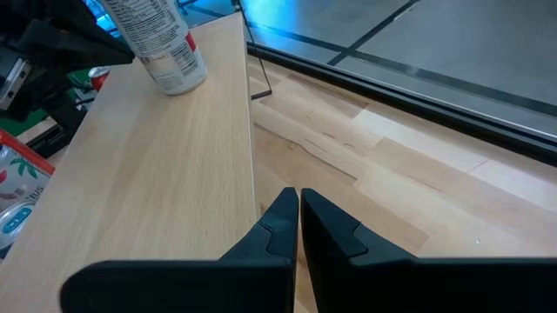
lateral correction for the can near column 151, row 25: left
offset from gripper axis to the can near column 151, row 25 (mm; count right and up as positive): -118, 74
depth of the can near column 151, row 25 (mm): 241
